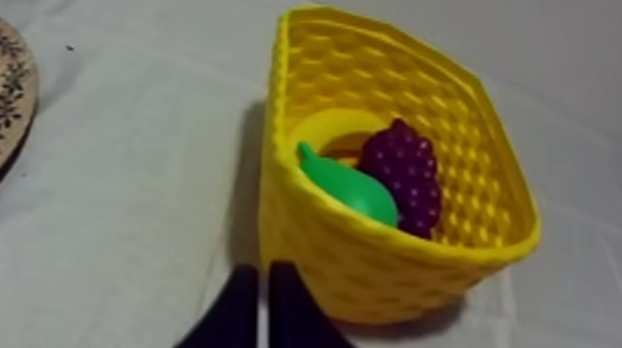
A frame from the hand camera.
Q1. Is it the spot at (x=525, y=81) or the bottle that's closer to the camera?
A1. No bottle in view, so I can't say.

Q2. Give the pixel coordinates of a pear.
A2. (x=349, y=186)

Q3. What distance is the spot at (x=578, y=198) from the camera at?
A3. It's 0.548 m away.

